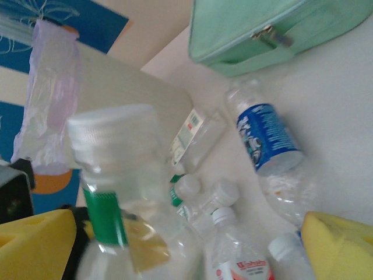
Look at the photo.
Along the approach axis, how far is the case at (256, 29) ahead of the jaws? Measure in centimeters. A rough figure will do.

~24 cm

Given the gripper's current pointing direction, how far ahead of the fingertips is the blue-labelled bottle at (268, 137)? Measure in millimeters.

~173 mm

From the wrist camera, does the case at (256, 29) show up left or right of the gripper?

Right

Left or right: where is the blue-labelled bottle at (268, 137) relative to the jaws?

Right

